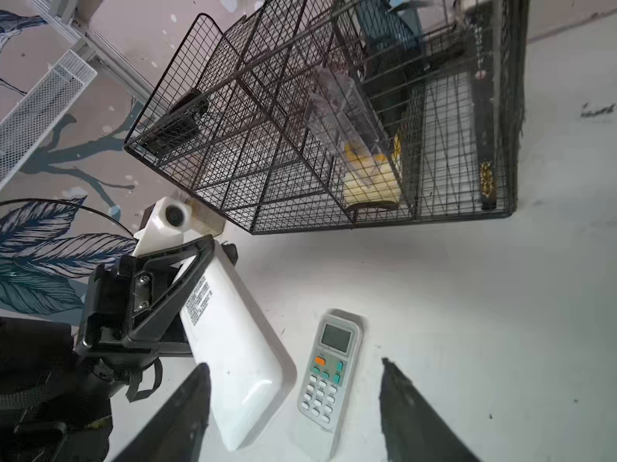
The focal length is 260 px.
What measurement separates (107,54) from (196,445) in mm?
801

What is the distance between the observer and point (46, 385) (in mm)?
189

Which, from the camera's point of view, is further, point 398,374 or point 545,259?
point 545,259

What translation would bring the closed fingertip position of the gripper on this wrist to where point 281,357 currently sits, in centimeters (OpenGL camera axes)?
(-0.9, -1.3, -4.1)

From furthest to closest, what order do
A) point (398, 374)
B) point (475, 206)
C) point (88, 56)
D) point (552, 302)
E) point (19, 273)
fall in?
1. point (88, 56)
2. point (19, 273)
3. point (475, 206)
4. point (552, 302)
5. point (398, 374)

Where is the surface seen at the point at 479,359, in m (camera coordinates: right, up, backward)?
(0.157, -0.111, -0.248)

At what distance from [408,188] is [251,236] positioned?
0.300 m

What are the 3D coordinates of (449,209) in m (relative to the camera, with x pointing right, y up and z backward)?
(0.170, 0.024, -0.323)

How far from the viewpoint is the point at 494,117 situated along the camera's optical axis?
200mm

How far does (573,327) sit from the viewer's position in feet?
0.744

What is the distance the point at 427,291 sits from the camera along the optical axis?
0.974ft

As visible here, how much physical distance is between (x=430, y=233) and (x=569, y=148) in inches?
6.25

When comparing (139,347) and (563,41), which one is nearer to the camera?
(139,347)

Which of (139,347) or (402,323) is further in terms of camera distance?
(402,323)

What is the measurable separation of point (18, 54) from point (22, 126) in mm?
169

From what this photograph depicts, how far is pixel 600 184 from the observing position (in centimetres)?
26.0

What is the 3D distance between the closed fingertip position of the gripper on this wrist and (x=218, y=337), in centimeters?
7.8

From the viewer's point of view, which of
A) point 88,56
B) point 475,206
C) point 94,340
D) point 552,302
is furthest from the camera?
point 88,56

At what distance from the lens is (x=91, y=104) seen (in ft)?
1.906

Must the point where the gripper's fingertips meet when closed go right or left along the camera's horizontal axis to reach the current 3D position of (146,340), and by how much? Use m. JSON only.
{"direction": "left", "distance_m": 0.110}

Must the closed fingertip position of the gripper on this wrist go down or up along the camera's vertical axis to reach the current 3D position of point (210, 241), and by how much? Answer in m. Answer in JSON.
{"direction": "up", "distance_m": 0.042}

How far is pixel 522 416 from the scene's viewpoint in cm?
21.9

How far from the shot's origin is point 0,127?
1.397 feet

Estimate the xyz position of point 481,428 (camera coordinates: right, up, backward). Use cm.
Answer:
(14.5, -15.6, -22.8)

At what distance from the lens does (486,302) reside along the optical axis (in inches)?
10.43

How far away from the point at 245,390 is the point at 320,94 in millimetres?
246

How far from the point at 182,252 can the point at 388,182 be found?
237 mm
